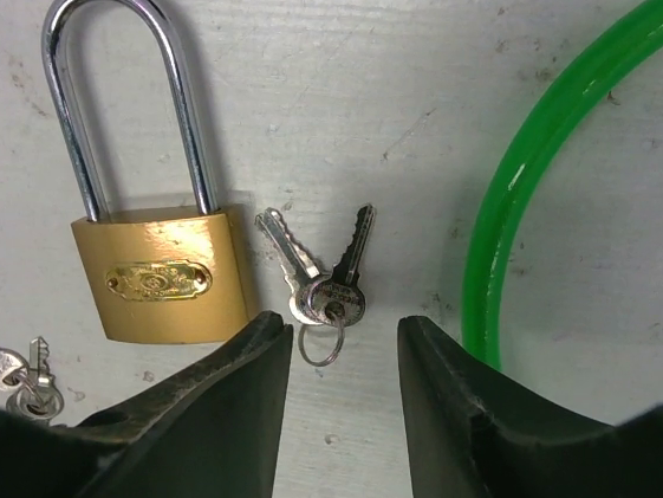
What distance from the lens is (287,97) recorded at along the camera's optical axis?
15.7 centimetres

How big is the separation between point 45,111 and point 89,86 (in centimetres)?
2.0

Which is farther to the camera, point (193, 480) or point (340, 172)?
point (340, 172)

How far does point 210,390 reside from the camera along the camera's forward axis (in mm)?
86

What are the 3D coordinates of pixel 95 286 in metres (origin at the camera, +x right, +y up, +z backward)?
(-0.082, -0.013, -0.181)

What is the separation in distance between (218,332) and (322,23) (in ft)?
0.344

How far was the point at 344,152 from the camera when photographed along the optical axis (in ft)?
0.525

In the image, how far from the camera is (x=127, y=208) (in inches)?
7.20

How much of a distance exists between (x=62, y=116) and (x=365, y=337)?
0.124 m

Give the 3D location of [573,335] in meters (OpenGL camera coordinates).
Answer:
(0.081, -0.029, -0.167)

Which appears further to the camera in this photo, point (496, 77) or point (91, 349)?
point (91, 349)

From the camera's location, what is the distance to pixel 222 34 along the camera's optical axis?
0.154m

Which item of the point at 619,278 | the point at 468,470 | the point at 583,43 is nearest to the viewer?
the point at 468,470

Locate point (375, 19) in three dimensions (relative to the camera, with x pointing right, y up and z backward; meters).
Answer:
(0.012, 0.065, -0.145)

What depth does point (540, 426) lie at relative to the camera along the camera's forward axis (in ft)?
0.218

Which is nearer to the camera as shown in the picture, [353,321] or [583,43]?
[583,43]

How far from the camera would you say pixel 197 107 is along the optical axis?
0.538ft

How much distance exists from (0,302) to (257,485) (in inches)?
6.34

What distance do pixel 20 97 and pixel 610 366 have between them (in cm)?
21.8

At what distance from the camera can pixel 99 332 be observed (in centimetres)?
20.6

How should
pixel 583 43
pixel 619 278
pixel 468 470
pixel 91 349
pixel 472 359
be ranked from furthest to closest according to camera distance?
pixel 91 349 > pixel 619 278 > pixel 583 43 > pixel 472 359 > pixel 468 470

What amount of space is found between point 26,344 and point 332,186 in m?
0.149

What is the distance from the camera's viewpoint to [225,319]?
17.6 centimetres
